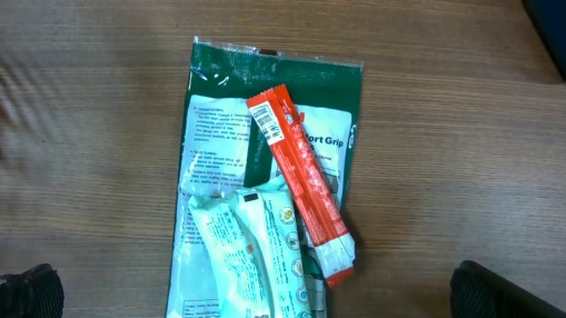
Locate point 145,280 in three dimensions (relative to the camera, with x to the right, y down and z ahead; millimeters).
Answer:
(-111, 98, 284)

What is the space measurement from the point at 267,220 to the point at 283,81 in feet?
0.363

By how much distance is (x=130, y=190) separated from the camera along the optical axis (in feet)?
0.934

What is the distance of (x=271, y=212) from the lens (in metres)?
0.265

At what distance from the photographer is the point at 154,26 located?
0.952 feet

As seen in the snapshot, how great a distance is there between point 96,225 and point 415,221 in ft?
0.863

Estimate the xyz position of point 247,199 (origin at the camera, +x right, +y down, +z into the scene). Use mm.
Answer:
(-26, 29, 260)

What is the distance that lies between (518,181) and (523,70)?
99 millimetres

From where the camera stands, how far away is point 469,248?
317 millimetres

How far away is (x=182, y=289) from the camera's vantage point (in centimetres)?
26.8

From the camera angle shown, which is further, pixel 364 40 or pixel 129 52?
pixel 364 40

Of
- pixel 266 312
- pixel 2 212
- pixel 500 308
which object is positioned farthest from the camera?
pixel 2 212

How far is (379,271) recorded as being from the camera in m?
0.307

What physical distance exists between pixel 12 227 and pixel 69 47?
0.151 metres

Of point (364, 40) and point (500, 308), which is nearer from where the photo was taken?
point (500, 308)

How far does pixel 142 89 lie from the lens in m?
0.288

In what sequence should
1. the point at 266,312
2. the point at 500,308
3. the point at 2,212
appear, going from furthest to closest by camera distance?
1. the point at 2,212
2. the point at 266,312
3. the point at 500,308

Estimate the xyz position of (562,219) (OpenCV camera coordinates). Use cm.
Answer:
(24.6, 5.3, 32.8)

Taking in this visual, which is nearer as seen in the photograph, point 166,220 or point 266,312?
point 266,312

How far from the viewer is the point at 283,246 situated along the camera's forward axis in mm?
260

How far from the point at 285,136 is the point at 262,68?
0.061m

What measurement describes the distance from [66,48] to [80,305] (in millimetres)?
207

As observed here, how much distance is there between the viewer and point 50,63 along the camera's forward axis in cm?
28.1
